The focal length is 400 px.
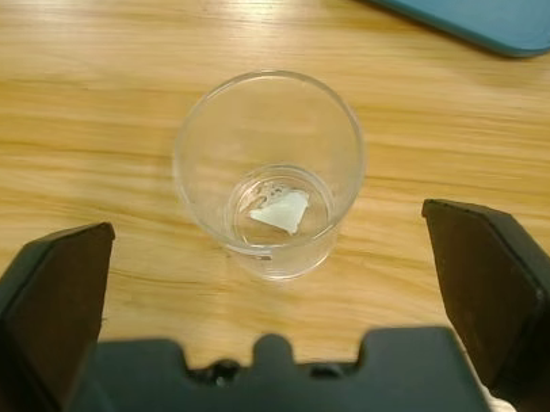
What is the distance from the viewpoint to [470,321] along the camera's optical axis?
9.3 centimetres

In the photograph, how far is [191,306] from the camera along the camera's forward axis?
0.718 ft

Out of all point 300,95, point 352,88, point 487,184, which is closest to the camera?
point 300,95

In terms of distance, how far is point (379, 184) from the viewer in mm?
233

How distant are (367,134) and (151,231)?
14.0 centimetres

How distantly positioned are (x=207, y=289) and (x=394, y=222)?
11.1cm

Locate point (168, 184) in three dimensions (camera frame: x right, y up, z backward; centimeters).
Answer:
(-6.4, 1.2, -24.4)

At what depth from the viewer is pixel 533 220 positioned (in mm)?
219

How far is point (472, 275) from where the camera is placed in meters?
0.094

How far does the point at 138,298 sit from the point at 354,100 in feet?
0.565

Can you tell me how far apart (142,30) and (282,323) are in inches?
8.41

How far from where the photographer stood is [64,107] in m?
0.268

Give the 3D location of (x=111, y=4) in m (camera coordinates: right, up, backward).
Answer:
(-0.112, 0.137, -0.291)

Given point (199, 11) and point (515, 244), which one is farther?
point (199, 11)

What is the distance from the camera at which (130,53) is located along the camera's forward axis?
27.7 centimetres

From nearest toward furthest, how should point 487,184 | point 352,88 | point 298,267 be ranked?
1. point 298,267
2. point 487,184
3. point 352,88

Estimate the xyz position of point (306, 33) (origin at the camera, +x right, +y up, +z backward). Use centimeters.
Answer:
(2.0, 10.9, -26.9)

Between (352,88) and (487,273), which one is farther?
(352,88)

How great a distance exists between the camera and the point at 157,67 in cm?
27.2

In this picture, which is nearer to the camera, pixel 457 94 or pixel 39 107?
pixel 457 94

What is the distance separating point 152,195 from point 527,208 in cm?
21.2

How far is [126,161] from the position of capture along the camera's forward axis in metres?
0.252

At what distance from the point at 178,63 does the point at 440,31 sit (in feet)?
0.543
